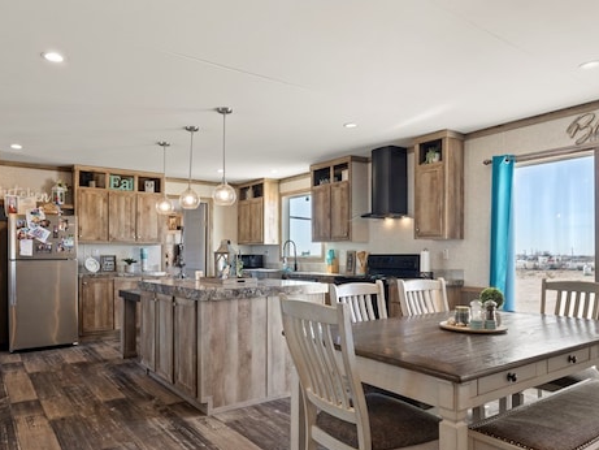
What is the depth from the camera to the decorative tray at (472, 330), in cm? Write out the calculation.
Edge pixels: (438, 325), (506, 332)
Actual size across the line of sight ≈ 34.4 cm
Size in the image = sqrt((506 - 438)^2 + (332 - 325)^2) = 68 px
Focal length ≈ 450 px
Depth = focal length * actual size / size in the image = 450 * 34.4 / 68 = 227.6 cm
